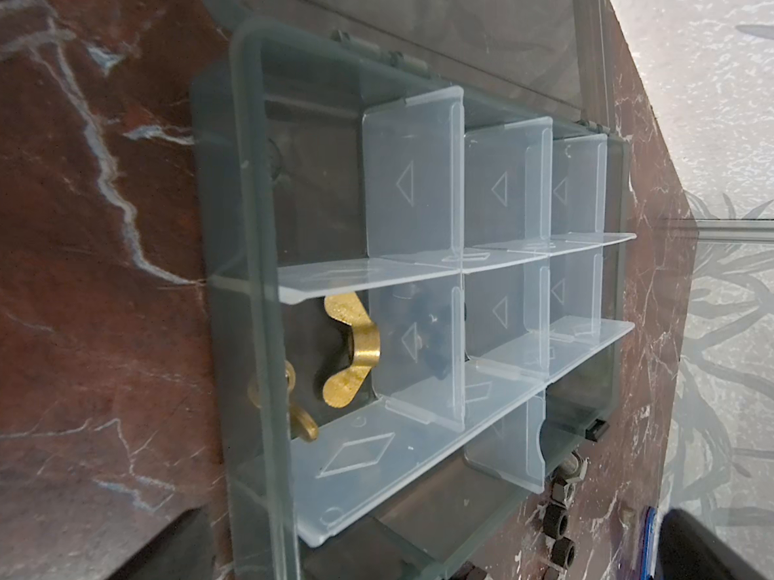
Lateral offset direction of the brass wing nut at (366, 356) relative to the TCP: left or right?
left

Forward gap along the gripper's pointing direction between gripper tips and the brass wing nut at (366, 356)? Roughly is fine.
roughly 4 in

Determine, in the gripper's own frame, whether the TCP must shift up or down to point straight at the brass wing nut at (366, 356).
down

